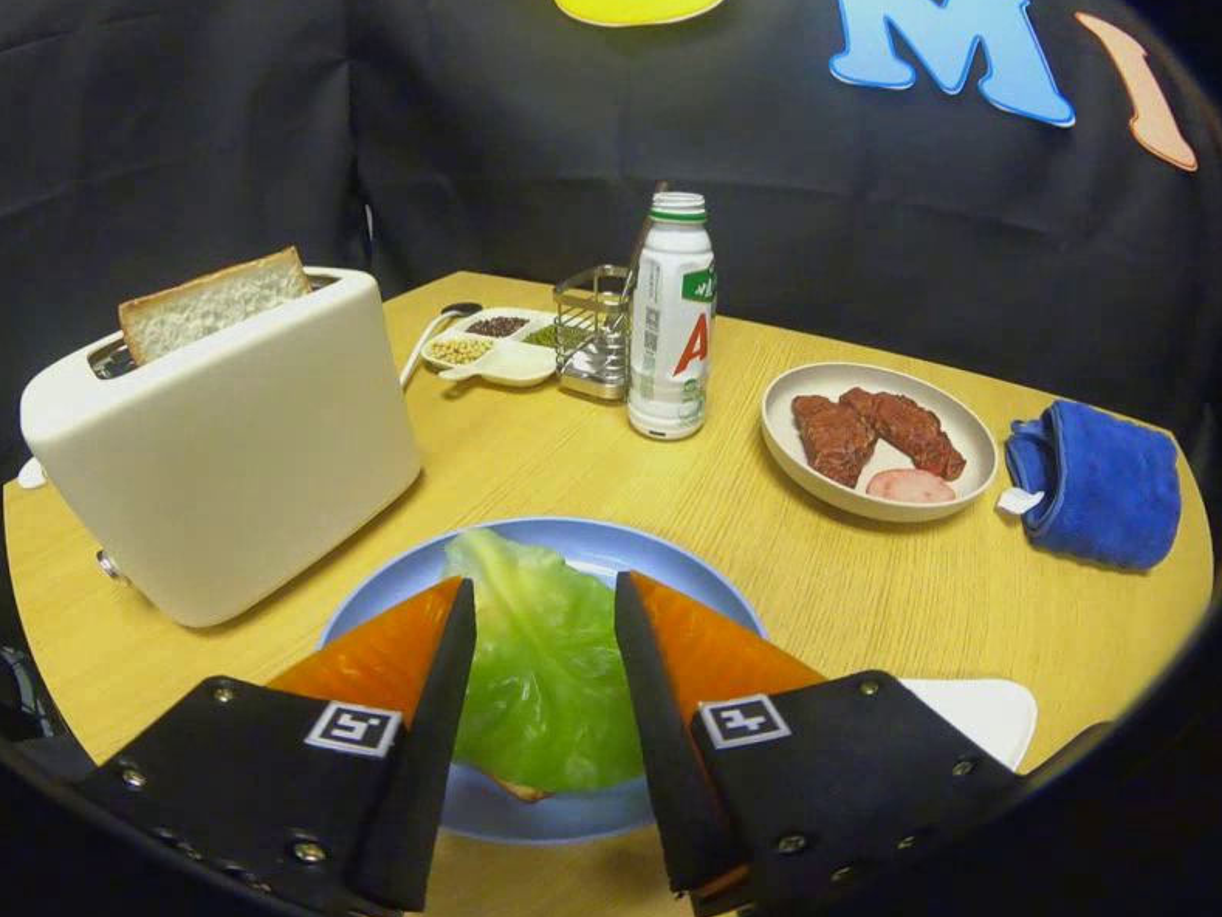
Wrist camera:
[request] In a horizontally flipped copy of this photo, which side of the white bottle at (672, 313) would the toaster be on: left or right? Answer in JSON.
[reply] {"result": "right"}
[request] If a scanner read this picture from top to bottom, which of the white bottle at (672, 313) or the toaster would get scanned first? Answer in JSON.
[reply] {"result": "the white bottle"}
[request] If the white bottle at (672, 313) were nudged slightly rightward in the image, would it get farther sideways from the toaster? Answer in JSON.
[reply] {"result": "yes"}
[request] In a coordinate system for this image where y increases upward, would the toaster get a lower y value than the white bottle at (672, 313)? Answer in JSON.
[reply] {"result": "yes"}
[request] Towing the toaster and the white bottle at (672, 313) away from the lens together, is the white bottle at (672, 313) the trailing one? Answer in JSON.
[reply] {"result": "no"}
